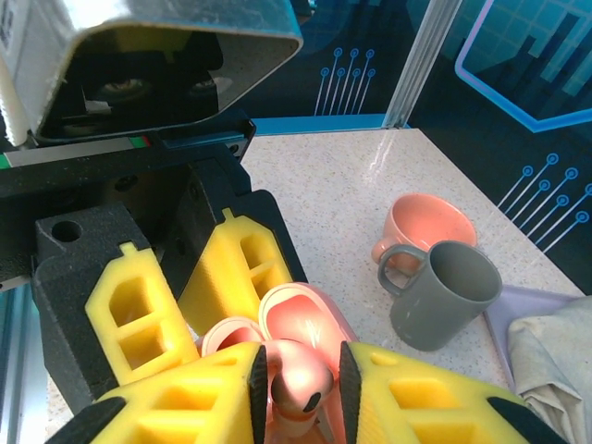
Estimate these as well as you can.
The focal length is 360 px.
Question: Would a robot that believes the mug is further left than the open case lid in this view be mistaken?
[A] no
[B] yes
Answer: B

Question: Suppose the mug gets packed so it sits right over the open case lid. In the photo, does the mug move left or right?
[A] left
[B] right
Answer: A

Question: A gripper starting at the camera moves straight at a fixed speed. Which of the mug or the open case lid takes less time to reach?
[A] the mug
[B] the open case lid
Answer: B

